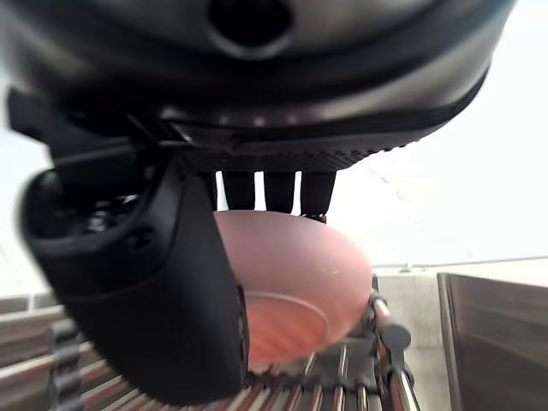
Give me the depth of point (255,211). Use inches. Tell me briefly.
Looks like 4.5 in.

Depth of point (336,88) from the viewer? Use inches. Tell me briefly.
Close to 2.0 in.

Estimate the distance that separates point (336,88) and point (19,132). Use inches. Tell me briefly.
Best guess: 2.4 in.

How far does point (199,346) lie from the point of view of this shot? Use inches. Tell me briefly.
Point (199,346) sits about 2.5 in away.

